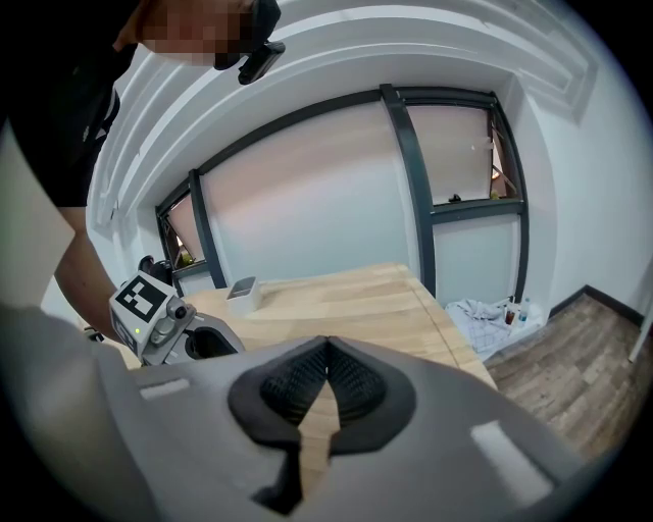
Q1. Where along the depth axis is the spot at x=313, y=283, counting from the camera in cm?
A1. Around 60.1 centimeters.

Q2. What's the depth to the tray at x=243, y=291 in cm?
A2. Depth: 49.0 centimeters.

Q3. Estimate the distance from the camera to the spot at x=287, y=305. Measure in cm.
A3. It's about 45.8 centimeters away.

Q4. Depth of the spot at x=335, y=297 from the viewer in cm?
A4. The spot at x=335, y=297 sits about 44.9 centimeters away.

